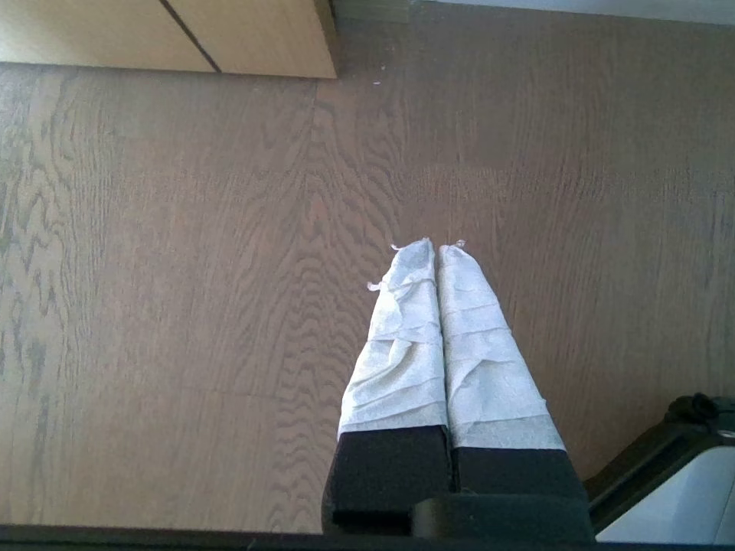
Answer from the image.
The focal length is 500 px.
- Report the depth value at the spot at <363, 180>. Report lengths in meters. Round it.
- Somewhere near 0.69 m.
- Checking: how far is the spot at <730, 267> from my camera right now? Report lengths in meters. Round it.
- I'd estimate 0.65 m.
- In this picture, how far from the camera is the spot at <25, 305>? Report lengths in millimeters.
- The depth is 709 mm.
